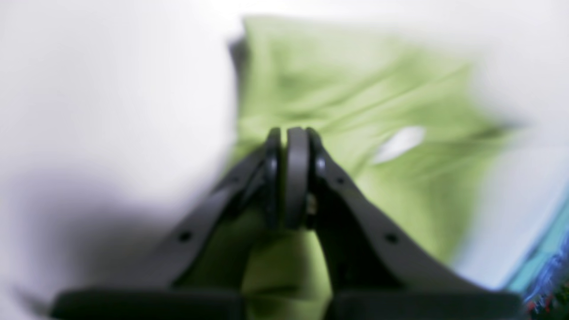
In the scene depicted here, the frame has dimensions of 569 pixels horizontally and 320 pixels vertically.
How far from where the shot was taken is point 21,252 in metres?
0.117

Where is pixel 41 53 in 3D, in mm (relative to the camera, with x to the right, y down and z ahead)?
(-99, -44, 94)

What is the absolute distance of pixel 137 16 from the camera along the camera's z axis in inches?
4.01

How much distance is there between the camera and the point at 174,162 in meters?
0.133

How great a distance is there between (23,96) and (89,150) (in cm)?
3.1

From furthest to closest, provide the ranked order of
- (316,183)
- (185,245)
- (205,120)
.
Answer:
(205,120) > (316,183) > (185,245)

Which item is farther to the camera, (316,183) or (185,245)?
(316,183)

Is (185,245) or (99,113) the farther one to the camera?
(99,113)

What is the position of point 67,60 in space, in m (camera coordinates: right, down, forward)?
(-0.092, -0.042, 0.098)

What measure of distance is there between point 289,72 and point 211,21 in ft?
0.142

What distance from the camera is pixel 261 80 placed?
123 millimetres

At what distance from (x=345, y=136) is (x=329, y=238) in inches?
2.58

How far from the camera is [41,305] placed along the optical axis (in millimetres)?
127

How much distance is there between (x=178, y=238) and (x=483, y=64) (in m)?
0.260

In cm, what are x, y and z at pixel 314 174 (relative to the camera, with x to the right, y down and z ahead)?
(1.0, 0.5, 9.4)

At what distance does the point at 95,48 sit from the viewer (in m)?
0.101

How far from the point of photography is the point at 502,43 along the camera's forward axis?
0.203 metres

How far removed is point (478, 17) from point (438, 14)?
0.149ft

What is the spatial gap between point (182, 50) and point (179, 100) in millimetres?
24

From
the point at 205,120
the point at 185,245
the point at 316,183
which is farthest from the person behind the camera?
the point at 205,120

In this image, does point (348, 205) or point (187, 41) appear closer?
point (348, 205)

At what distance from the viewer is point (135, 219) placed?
13.3 centimetres

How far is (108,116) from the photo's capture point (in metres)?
0.112
